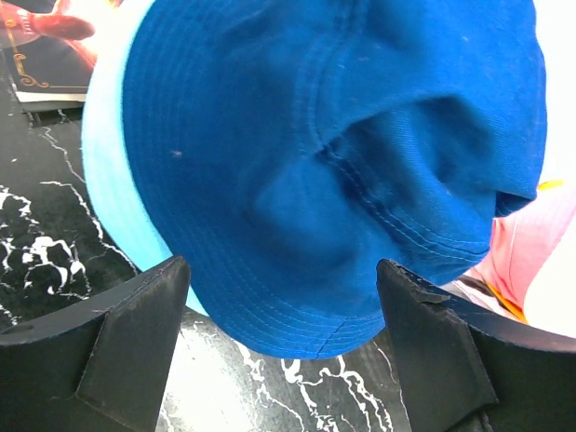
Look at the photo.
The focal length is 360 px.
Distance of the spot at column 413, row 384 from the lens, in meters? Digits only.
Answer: 0.109
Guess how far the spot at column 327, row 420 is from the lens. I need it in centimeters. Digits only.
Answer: 35.9
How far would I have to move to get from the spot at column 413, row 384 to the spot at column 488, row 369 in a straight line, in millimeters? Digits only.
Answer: 44
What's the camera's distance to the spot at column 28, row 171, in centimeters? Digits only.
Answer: 29.0
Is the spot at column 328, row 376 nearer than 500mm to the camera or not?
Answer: Yes.
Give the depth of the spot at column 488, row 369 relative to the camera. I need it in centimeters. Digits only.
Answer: 7.1
